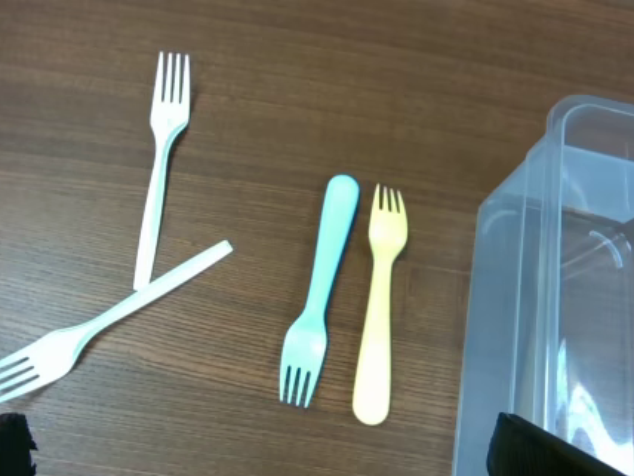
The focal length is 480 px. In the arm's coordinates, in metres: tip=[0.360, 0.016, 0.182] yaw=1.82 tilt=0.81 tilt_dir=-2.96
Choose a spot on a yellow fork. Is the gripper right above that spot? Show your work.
Yellow fork: pixel (388, 214)
Going straight down, the gripper lands at: (237, 441)
Offset right in the picture ~ 0.098 m
Offset up in the picture ~ 0.144 m
Picture right, in the arm's axes = (cos(yaw), sin(yaw)) = (cos(1.82), sin(1.82)) = (-0.247, 0.969)
Picture up, in the arm's axes = (-sin(yaw), cos(yaw)) = (-0.969, -0.247)
Move = offset right * picture right + offset up * picture up = 0.098 * (-0.247, 0.969) + 0.144 * (-0.969, -0.247) = (-0.164, 0.059) m
New position = tip + move = (0.360, 0.016) + (-0.164, 0.059) = (0.196, 0.075) m
Length of the move = sqrt((-0.164)**2 + 0.059**2) = 0.174 m
Lined up (within 0.02 m)? 0.174 >= 0.02, so no
